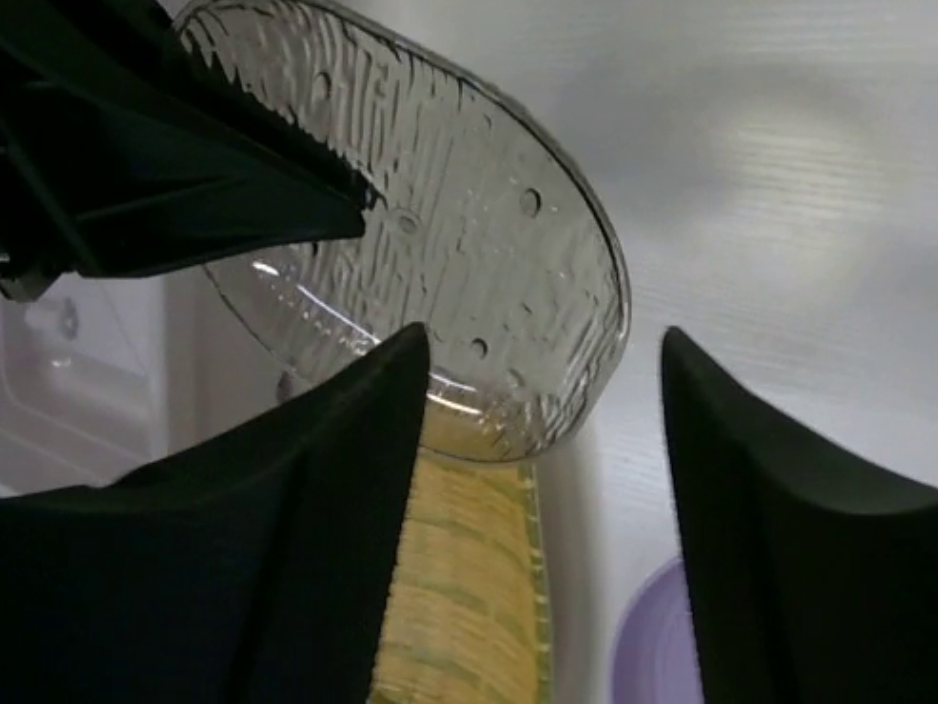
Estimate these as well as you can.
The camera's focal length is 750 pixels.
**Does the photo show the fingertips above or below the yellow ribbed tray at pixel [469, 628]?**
above

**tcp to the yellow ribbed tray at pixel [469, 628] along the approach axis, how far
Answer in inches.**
1.1

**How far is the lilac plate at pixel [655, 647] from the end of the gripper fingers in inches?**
11.5

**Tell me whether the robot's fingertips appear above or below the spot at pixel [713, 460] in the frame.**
above

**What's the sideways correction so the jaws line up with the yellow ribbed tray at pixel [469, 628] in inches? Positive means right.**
-2.2

